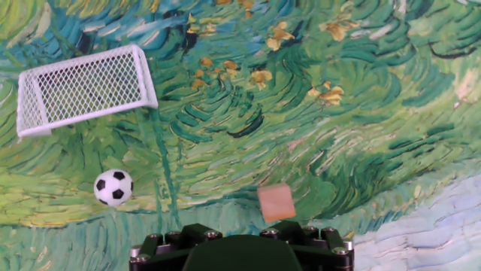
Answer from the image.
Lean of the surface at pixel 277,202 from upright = 84 deg
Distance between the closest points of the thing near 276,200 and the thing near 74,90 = 0.129 m
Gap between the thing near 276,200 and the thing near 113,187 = 0.121 m
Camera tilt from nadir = 3 deg
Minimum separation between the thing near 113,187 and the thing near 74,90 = 0.049 m
